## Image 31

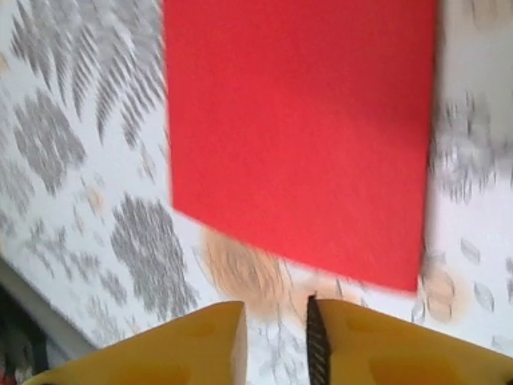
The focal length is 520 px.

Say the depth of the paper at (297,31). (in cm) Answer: 13.8
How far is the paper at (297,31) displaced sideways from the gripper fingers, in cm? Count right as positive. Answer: +0.6
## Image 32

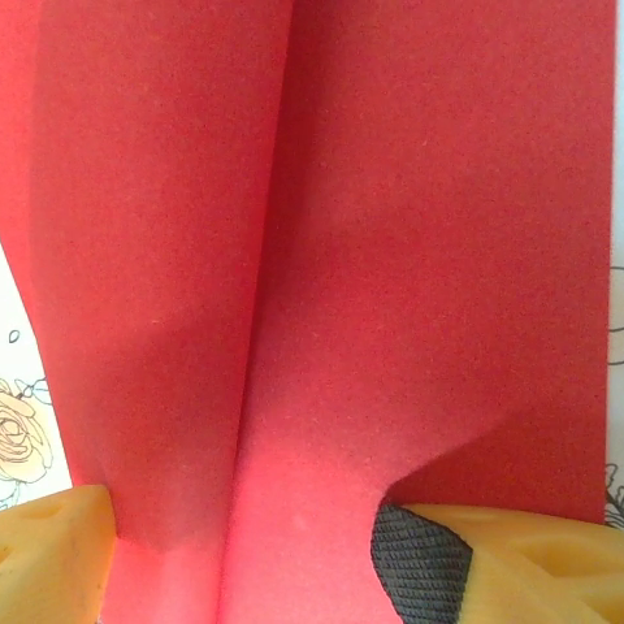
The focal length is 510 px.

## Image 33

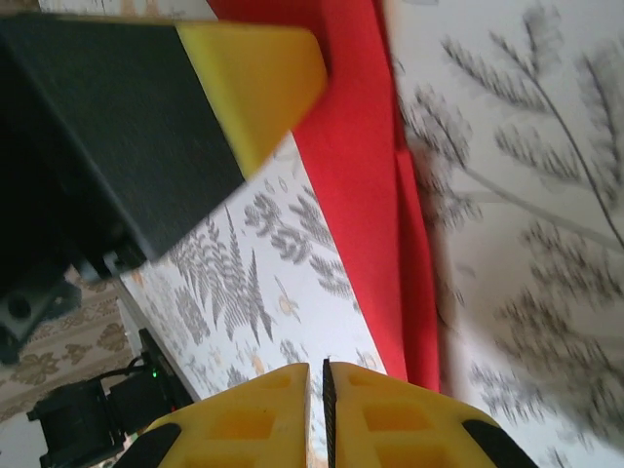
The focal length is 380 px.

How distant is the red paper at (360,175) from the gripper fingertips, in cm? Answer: 5.4
